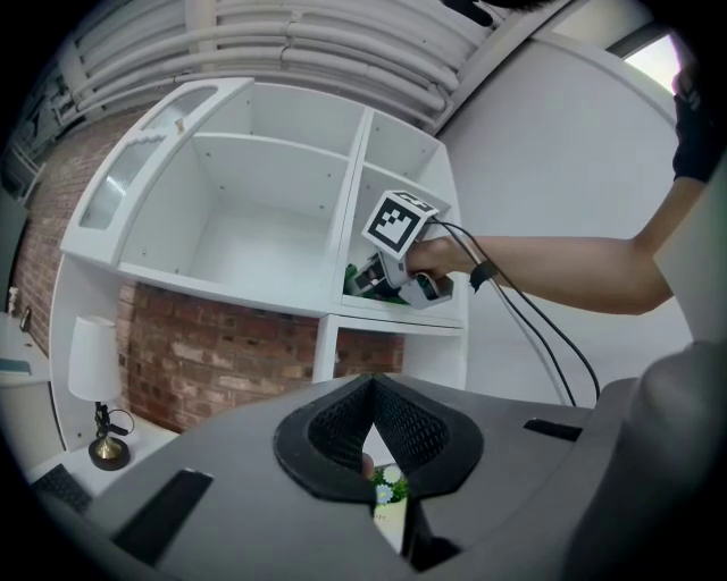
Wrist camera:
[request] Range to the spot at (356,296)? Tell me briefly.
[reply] About 287 millimeters.
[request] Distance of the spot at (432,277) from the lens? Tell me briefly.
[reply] I'd estimate 245 millimeters.
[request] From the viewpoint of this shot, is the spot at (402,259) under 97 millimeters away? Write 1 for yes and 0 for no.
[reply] 0
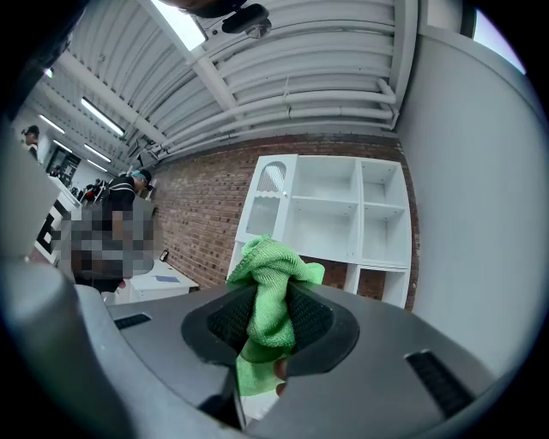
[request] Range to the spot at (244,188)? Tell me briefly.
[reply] About 1301 millimeters.
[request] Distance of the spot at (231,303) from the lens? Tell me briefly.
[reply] I'd estimate 66 millimeters.
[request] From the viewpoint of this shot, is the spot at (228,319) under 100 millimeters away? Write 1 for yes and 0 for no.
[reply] 1
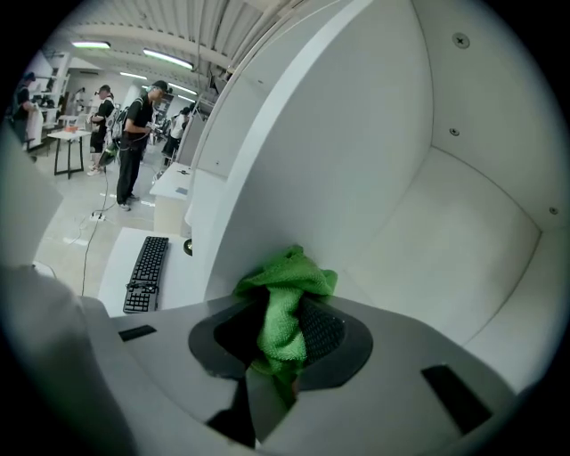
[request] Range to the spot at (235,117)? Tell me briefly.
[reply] About 324 millimeters.
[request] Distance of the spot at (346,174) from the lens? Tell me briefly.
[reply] I'd estimate 79 millimeters.
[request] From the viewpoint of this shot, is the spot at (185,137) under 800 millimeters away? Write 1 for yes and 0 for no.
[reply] 0
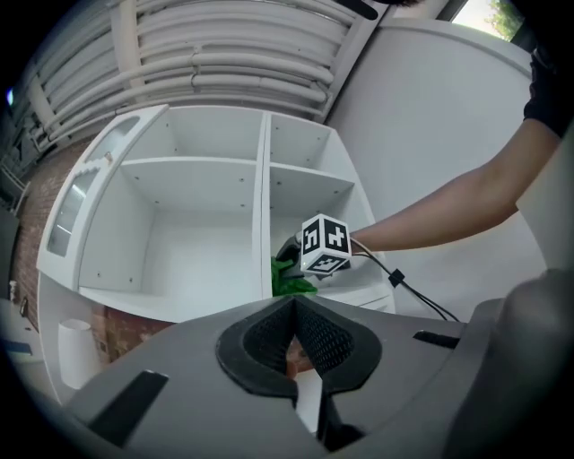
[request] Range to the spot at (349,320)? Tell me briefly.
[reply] About 65 millimeters.
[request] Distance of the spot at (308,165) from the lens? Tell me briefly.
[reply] I'd estimate 673 millimeters.
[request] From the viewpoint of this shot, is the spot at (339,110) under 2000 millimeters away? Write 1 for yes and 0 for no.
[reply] 1
